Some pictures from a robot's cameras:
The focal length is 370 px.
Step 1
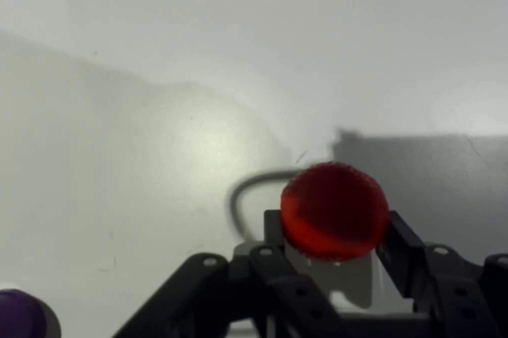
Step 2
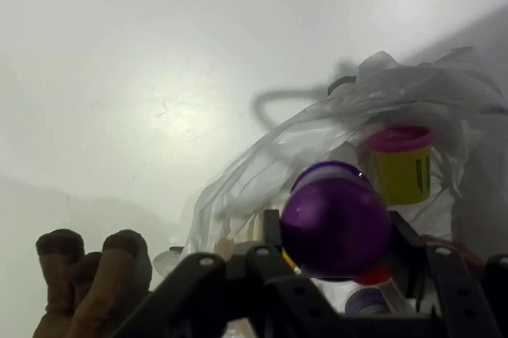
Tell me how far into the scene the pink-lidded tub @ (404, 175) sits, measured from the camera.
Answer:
295 mm
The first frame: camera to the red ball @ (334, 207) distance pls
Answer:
147 mm
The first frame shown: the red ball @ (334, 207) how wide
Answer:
43 mm
